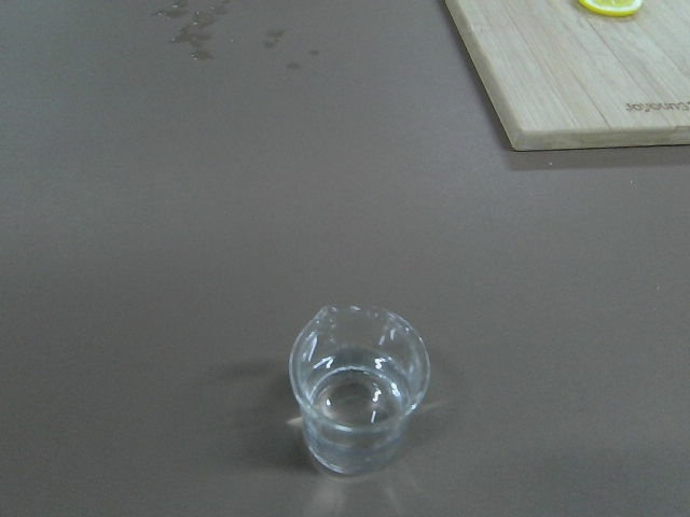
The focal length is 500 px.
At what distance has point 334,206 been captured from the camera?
0.311 metres

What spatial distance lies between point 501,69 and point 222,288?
0.896ft

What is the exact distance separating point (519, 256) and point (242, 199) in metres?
0.171

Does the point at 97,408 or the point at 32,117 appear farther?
the point at 32,117

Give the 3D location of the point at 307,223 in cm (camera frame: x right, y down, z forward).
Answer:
(-2.3, -2.0, 30.1)

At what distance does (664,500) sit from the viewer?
20.7cm

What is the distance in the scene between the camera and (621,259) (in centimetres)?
29.0

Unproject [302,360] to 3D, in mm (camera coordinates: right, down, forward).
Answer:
(-16, 38, 185)

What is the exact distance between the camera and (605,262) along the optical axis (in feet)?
0.944

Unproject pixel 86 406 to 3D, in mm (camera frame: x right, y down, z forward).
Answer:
(-118, 68, 227)

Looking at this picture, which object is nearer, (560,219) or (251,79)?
(560,219)

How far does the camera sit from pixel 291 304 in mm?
264

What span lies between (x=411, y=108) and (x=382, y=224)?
0.406 feet

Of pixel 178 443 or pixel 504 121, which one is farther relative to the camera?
pixel 504 121

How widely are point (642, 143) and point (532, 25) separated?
15.2 cm

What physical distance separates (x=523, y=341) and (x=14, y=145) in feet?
1.148

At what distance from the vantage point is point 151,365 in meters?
0.240

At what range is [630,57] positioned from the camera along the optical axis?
40.0 cm

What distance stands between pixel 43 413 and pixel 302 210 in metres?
0.170

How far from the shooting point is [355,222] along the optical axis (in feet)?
0.994

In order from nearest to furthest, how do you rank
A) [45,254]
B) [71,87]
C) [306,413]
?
[306,413], [45,254], [71,87]

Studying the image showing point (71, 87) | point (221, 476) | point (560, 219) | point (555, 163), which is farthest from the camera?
point (71, 87)

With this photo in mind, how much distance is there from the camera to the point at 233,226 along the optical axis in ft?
0.980
